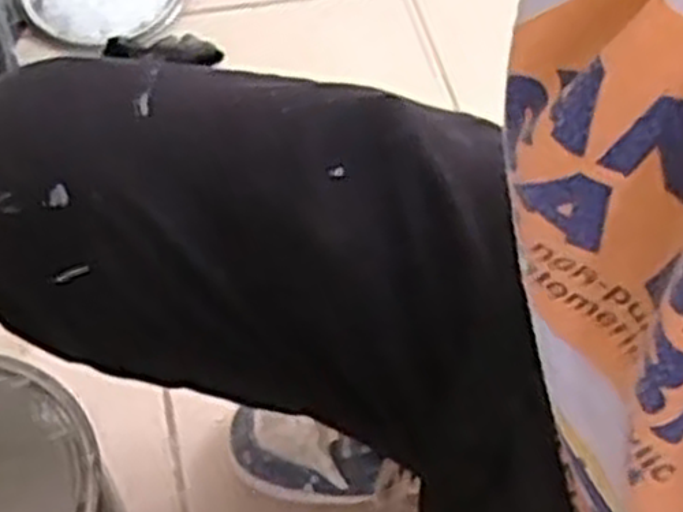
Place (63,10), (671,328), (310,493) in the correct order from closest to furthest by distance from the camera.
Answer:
(671,328) < (310,493) < (63,10)

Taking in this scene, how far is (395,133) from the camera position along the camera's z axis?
1.440ft

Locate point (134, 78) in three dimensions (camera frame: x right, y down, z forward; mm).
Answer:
(-94, -81, 468)

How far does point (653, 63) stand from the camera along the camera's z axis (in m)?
0.225

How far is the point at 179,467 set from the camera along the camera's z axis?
740 millimetres

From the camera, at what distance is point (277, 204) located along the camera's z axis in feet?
1.439

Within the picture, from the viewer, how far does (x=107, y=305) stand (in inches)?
17.51

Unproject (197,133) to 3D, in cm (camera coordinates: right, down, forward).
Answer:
(-6.1, -5.3, 43.8)

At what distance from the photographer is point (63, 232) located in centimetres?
43.0

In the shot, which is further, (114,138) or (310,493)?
(310,493)

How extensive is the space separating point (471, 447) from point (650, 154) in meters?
0.242

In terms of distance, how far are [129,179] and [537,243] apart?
20.7 cm

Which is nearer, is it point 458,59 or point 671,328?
point 671,328

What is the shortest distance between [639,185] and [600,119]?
2.5 centimetres

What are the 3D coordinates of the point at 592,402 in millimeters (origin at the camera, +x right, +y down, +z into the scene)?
(78, 45, 310)

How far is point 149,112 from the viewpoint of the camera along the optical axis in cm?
44.4

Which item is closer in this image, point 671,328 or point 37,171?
point 671,328

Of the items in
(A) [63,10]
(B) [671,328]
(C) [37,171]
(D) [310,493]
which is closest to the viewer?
(B) [671,328]

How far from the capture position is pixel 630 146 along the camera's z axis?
244 millimetres

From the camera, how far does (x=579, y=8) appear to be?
243 millimetres

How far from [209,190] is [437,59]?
70.1 cm

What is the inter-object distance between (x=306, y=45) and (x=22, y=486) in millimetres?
543

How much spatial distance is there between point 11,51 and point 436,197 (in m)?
0.670
